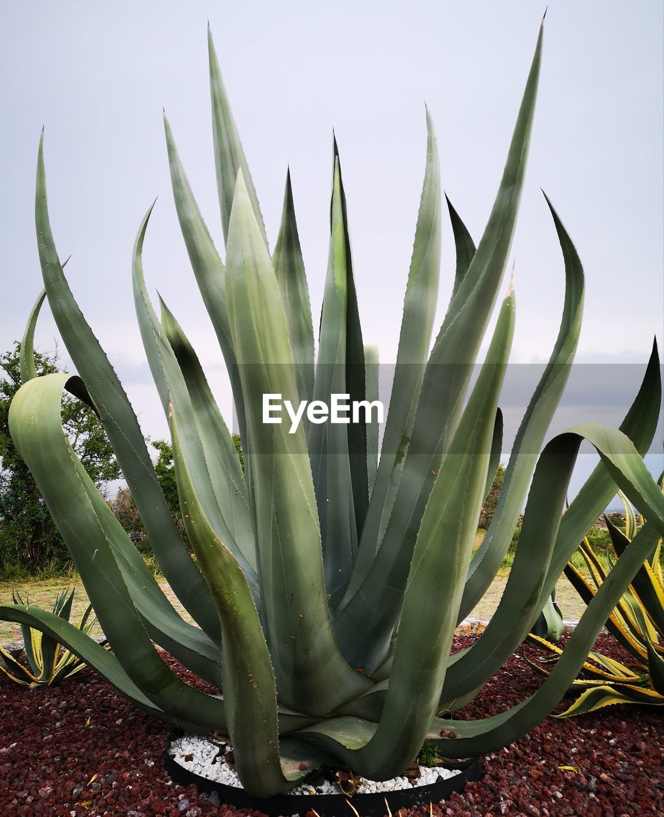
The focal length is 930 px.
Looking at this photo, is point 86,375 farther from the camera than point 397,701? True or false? True.
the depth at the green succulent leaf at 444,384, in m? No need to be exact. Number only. 2.1
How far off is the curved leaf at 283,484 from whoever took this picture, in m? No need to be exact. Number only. 1.9
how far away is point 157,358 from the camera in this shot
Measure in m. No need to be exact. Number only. 2.5
